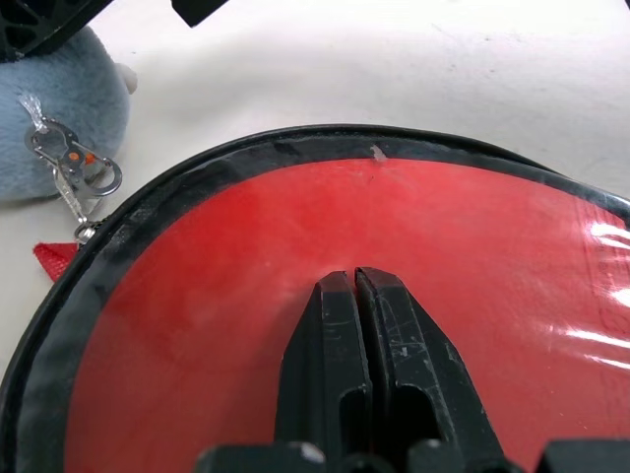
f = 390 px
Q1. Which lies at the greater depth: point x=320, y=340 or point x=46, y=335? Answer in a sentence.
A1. The farther one is point x=46, y=335.

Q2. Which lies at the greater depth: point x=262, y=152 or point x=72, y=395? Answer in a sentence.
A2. The farther one is point x=262, y=152.

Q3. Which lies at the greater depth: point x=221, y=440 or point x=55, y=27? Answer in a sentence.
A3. The farther one is point x=55, y=27.

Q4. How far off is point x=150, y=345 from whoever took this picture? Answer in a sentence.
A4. I'd estimate 98 mm.

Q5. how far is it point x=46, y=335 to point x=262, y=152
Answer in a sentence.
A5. They're about 84 mm apart.

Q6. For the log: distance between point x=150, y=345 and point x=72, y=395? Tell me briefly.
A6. Roughly 20 mm.

